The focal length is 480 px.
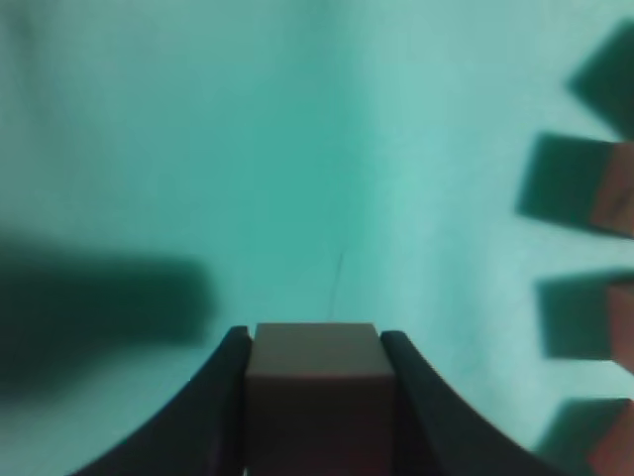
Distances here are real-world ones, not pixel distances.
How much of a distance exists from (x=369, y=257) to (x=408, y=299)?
0.85 inches

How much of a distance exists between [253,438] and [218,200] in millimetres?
100

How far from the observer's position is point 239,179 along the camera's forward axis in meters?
0.178

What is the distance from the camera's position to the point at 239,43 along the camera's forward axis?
0.174m

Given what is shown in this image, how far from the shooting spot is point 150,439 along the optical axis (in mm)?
73

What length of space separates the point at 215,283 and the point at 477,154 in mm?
107

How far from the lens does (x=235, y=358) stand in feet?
0.325

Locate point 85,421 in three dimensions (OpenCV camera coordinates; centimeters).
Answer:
(-9.1, 7.8, 19.1)

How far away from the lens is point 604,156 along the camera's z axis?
0.174 metres

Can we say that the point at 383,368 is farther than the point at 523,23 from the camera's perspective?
No

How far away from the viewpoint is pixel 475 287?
181 mm

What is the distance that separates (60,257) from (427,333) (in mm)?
139

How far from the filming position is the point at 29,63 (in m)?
0.177

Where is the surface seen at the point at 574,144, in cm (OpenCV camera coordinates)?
(9.1, -2.7, 17.5)

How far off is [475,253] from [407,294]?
0.094 ft

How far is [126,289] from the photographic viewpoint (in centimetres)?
18.1

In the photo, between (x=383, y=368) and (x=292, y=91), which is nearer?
(x=383, y=368)

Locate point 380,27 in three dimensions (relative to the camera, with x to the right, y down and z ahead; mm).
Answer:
(22, -68, 172)

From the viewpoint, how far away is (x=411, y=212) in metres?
0.177

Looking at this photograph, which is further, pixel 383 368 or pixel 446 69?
pixel 446 69

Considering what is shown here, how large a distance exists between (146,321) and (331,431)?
0.110 m
